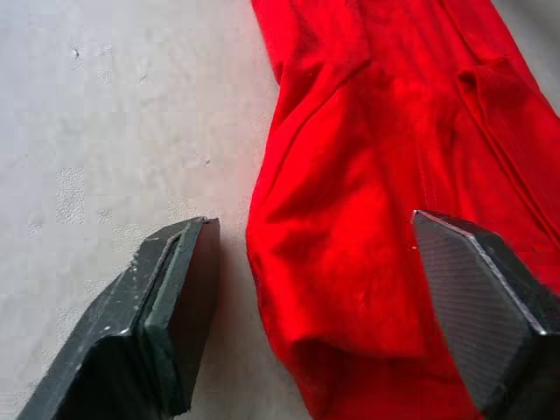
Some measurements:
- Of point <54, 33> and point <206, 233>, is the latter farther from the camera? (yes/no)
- no
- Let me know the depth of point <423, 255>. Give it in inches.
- 3.7 inches
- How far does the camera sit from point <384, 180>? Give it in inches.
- 4.7 inches
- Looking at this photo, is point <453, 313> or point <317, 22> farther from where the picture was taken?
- point <317, 22>
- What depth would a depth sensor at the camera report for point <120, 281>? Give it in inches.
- 2.6 inches
